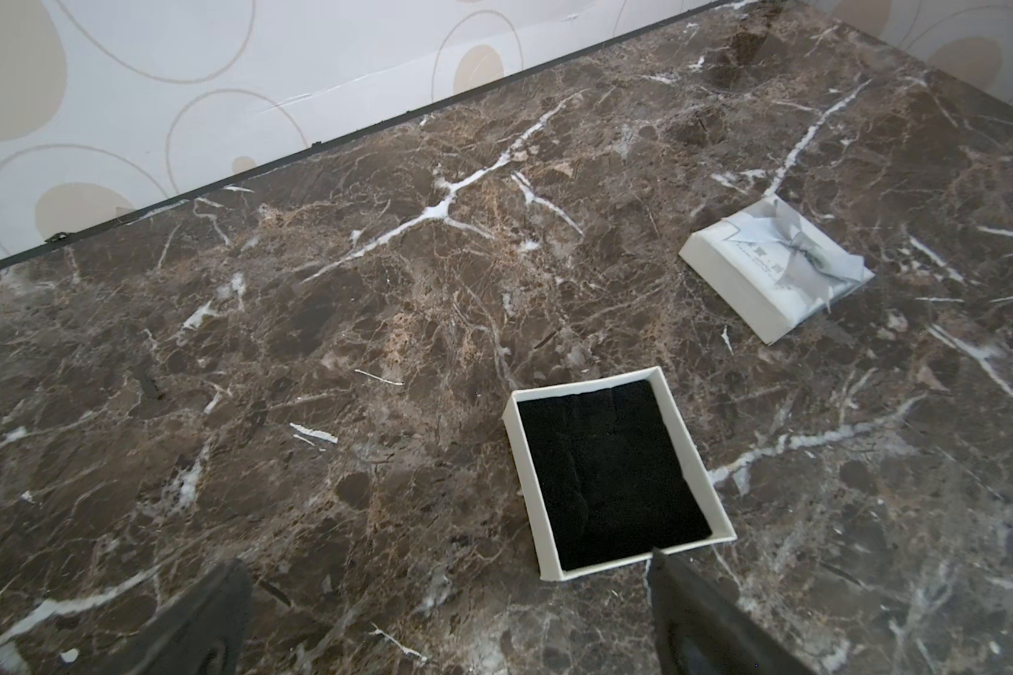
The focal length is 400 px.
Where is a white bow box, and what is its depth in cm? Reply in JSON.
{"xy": [763, 255], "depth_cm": 23.6}
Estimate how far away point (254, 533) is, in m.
0.180
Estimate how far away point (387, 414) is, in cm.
20.7
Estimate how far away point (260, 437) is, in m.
0.200
